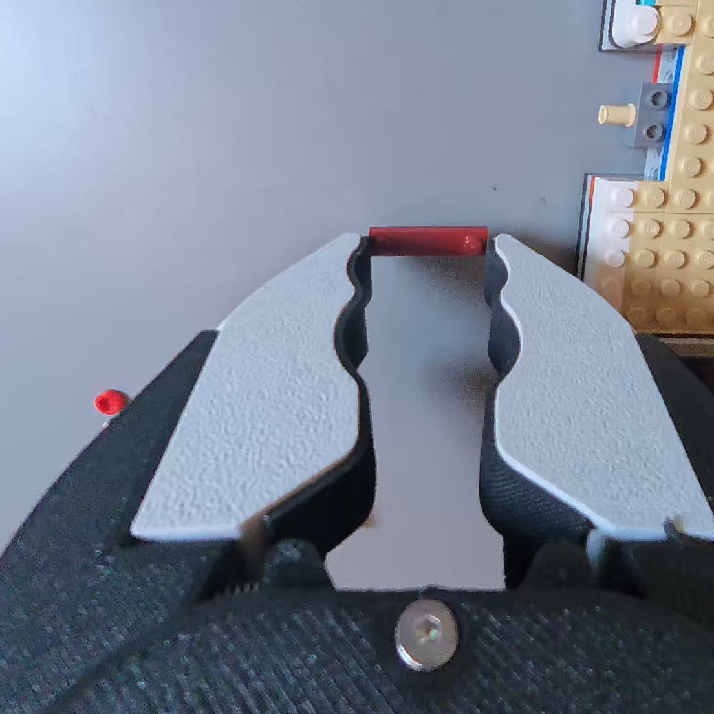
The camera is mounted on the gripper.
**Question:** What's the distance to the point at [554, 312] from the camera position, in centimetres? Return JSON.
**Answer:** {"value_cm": 9.4}

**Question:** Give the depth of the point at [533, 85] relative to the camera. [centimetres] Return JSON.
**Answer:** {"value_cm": 12.8}

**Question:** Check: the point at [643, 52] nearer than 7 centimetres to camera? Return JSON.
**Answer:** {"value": false}

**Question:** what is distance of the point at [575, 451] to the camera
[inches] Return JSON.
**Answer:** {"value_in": 2.8}

